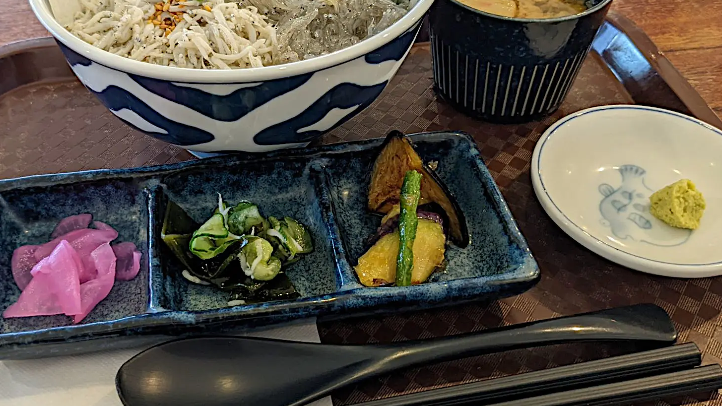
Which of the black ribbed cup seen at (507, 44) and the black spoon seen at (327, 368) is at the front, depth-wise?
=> The black spoon.
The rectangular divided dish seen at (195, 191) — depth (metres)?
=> 0.368 metres.
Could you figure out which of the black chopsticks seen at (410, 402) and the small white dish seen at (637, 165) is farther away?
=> The small white dish.
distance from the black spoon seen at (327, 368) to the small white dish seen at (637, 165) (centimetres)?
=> 15.9 centimetres.
